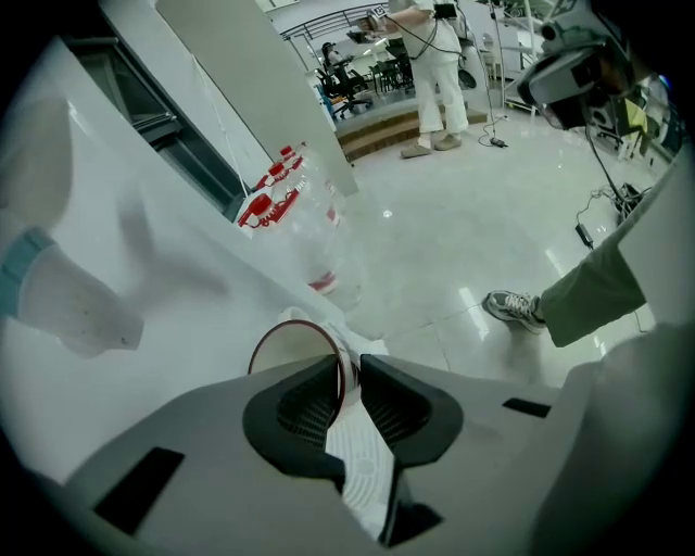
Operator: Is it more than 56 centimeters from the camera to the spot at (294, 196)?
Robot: no
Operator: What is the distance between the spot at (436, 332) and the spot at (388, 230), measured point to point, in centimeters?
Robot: The distance from the spot at (436, 332) to the spot at (388, 230) is 57.4 centimeters.
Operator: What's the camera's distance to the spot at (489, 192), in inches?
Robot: Looking through the camera, the spot at (489, 192) is about 28.2 inches away.
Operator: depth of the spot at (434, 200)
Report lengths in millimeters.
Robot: The estimated depth of the spot at (434, 200) from the camera is 846 millimeters.
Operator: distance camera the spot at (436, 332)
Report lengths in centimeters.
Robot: From where the picture was taken, the spot at (436, 332) is about 52.8 centimeters away.
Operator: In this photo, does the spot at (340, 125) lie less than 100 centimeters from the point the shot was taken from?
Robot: no
